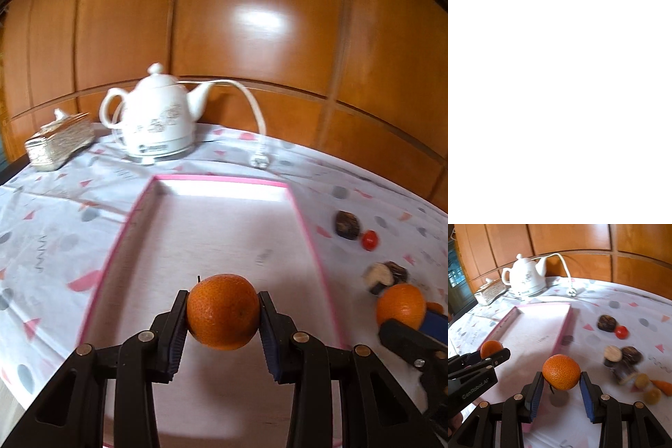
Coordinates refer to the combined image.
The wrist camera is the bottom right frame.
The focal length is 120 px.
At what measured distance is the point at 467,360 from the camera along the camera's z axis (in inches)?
5.35

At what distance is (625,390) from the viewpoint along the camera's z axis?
0.151m

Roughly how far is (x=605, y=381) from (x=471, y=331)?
1.590 feet

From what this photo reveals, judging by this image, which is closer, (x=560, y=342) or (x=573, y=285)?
(x=560, y=342)

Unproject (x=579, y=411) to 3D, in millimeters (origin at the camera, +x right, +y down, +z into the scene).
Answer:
(27, 106, 141)

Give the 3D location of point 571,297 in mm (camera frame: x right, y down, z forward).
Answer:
(41, -135, 396)

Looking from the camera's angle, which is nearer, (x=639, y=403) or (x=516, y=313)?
(x=639, y=403)

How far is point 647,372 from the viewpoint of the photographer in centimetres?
16.3

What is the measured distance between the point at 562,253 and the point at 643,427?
562mm

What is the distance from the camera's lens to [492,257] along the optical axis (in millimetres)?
610

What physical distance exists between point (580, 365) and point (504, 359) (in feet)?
0.412

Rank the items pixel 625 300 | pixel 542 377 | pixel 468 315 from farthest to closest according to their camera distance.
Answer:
pixel 468 315 > pixel 625 300 > pixel 542 377

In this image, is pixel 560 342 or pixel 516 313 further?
pixel 516 313

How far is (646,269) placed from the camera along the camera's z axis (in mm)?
286

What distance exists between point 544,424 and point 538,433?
1.7 cm

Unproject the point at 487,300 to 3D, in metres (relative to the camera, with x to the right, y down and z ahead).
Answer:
(-0.393, -0.201, 0.533)

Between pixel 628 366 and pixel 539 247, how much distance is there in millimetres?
585

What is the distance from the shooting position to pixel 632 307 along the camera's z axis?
27.2 cm

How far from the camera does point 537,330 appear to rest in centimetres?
28.0

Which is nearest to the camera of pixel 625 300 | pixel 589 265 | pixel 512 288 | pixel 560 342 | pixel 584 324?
pixel 560 342

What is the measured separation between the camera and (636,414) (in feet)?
0.165

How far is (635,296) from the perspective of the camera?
1.113 ft

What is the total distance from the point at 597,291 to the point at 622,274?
12.6cm
